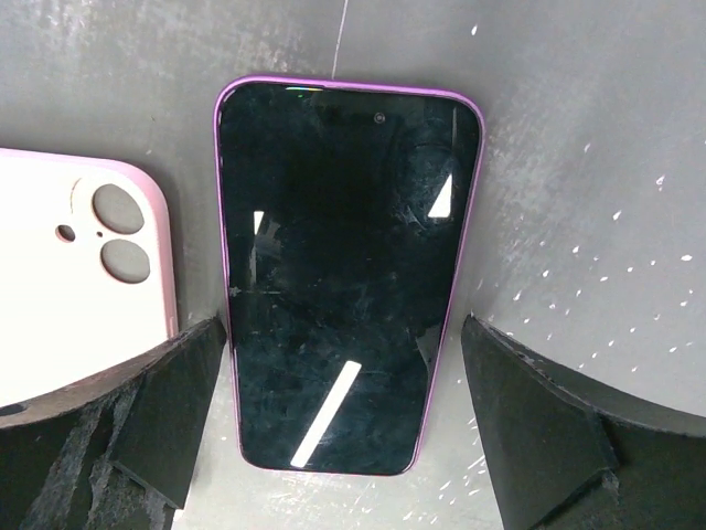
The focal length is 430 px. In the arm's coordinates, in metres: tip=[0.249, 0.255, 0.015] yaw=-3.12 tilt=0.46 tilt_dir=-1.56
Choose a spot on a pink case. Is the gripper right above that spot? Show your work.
Pink case: at (77, 276)
Going straight down, the gripper lands at: (342, 327)
Gap right in the picture ≈ -0.087 m
Gap up in the picture ≈ 0.019 m
Picture right, in the arm's axes = (cos(yaw), sin(yaw)) = (cos(-3.12), sin(-3.12)) = (-1.000, -0.022)
Picture up, in the arm's axes = (-sin(yaw), cos(yaw)) = (0.022, -1.000)
Move = gap right * picture right + gap up * picture up = -0.087 * (-1.000, -0.022) + 0.019 * (0.022, -1.000) = (0.087, -0.017) m
Goal = tip + move = (0.249, 0.255) + (0.087, -0.017) = (0.336, 0.238) m
Distance to move = sqrt(0.087^2 + (-0.017)^2) = 0.089 m
Lined up (within 0.02 m)? 0.089 >= 0.02, so no
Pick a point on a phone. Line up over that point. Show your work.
Phone: at (349, 271)
Going straight down, the gripper lands at: (342, 327)
Gap right in the picture ≈ 0.002 m
Gap up in the picture ≈ 0.025 m
Picture right, in the arm's axes = (cos(yaw), sin(yaw)) = (cos(-3.12), sin(-3.12)) = (-1.000, -0.022)
Picture up, in the arm's axes = (-sin(yaw), cos(yaw)) = (0.022, -1.000)
Move = gap right * picture right + gap up * picture up = 0.002 * (-1.000, -0.022) + 0.025 * (0.022, -1.000) = (-0.001, -0.025) m
Goal = tip + move = (0.249, 0.255) + (-0.001, -0.025) = (0.248, 0.230) m
Distance to move = sqrt((-0.001)^2 + (-0.025)^2) = 0.025 m
Lined up to begin with (within 0.02 m)? 0.025 >= 0.02, so no
